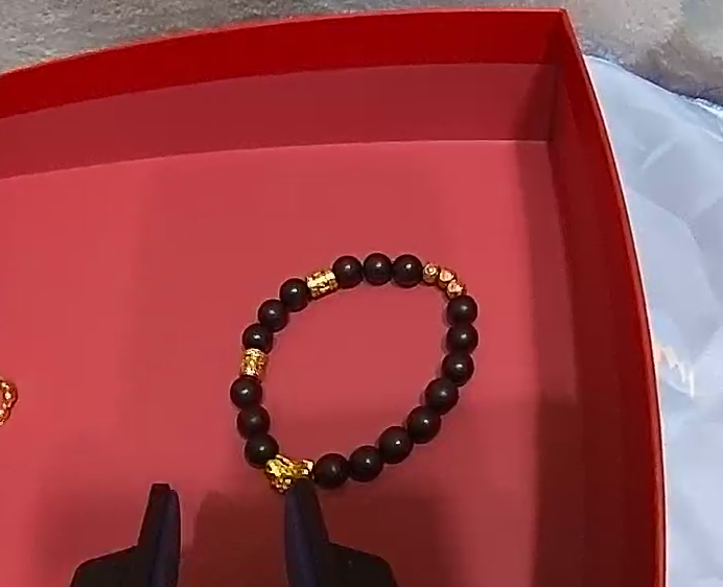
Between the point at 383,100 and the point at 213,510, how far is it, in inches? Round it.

Straight line: 5 in.

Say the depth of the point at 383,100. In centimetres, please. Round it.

It's about 19 cm away.

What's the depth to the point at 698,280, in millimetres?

The point at 698,280 sits about 171 mm away.

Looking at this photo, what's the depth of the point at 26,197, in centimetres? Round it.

Around 22 cm.

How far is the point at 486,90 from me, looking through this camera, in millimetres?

Depth: 186 mm.

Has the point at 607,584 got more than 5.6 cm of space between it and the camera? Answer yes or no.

yes

